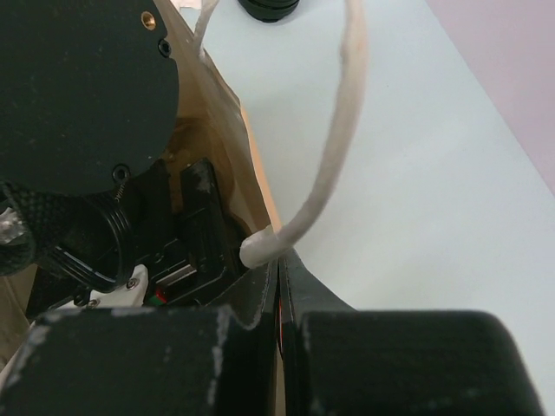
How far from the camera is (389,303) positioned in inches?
16.57

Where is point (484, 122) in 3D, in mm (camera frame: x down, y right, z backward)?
(-130, 300, -497)

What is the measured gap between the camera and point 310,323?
0.035 m

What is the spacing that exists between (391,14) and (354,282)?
0.399m

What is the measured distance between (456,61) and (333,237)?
1.117 feet

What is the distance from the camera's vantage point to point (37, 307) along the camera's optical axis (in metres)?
0.160

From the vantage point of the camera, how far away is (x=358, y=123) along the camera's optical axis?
0.458 m

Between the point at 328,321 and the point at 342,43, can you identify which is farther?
the point at 342,43

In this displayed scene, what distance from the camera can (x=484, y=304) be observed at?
444 mm

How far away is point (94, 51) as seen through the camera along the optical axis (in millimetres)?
81

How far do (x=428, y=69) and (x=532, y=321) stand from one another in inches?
14.96

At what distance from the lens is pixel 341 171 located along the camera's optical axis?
17.27 inches

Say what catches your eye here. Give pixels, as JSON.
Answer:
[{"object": "white rope handle", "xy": [347, 130]}]

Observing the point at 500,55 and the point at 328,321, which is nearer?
the point at 328,321

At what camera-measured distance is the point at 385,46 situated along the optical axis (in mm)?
490

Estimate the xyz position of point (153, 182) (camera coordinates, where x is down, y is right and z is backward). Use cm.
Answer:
(-1.5, -6.9, -18.3)

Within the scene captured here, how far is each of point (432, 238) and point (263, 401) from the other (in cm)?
42.8

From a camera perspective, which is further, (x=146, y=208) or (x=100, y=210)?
(x=146, y=208)
